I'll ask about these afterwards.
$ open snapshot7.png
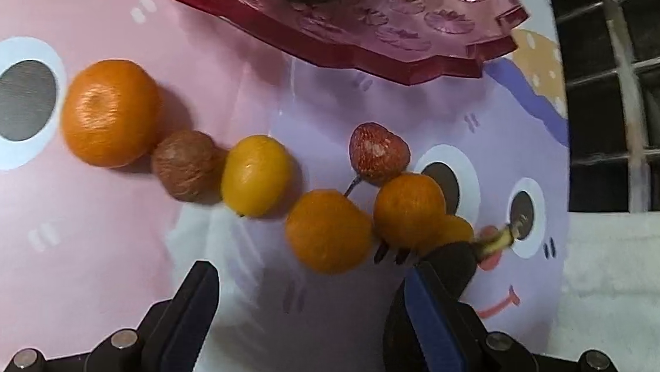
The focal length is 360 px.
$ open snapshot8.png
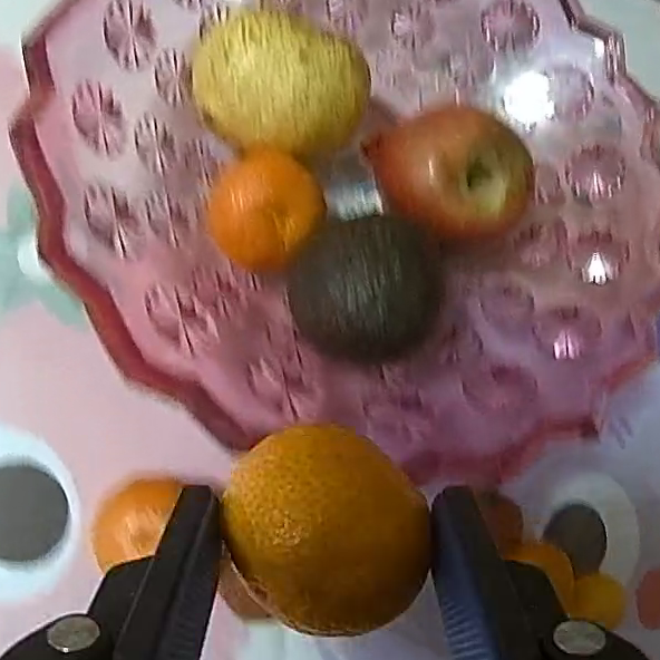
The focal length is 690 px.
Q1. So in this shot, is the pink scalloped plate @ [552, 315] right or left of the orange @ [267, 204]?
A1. right

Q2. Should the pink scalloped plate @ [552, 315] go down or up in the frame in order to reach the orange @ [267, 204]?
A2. up

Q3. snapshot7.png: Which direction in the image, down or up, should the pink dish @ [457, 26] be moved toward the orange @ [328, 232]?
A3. down

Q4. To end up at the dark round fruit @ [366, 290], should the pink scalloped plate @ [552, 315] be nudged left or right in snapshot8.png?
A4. left

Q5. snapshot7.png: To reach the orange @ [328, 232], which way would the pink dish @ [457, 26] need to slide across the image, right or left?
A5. left

